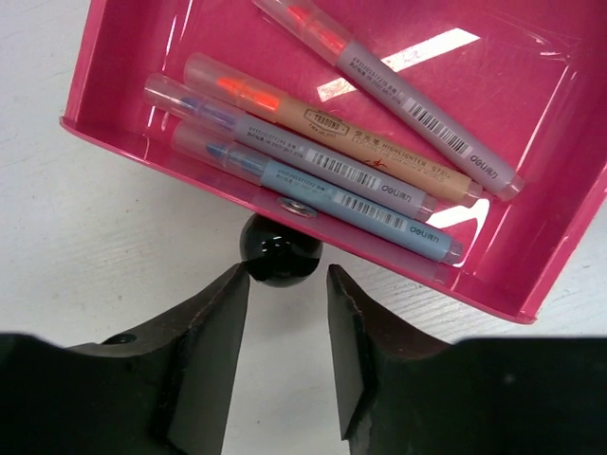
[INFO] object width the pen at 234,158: 0.4 in
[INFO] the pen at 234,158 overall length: 4.5 in
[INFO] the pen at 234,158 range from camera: 5.4 in
